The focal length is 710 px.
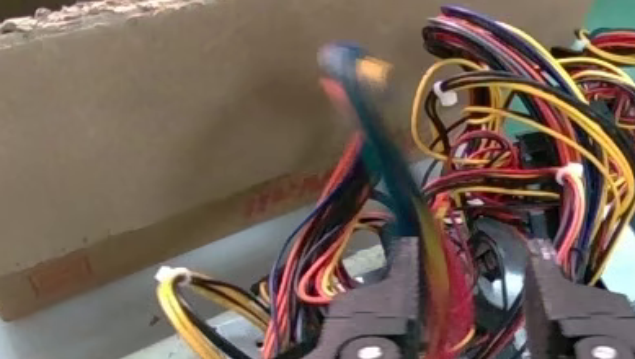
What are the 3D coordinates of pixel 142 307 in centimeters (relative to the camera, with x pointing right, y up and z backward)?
(-11.7, -8.9, -50.3)

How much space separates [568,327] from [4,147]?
25.4cm

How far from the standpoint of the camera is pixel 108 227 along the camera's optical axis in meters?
0.373

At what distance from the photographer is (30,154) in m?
0.311

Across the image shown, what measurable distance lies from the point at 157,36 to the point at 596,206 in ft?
0.586

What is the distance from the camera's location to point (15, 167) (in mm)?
314

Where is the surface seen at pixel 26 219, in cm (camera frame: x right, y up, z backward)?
(-12.8, -1.9, -34.0)

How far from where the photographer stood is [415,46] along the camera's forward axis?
14.66 inches

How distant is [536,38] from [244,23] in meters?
0.198

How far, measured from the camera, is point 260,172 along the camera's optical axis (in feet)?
1.302

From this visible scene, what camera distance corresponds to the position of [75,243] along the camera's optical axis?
0.372 metres

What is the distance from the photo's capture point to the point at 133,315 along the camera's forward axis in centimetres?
50.0

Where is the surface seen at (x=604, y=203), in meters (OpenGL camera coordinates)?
(0.101, -0.008, -0.240)

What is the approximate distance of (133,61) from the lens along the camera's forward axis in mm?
298

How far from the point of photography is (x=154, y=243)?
0.487 m

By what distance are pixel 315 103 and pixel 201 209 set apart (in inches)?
5.27
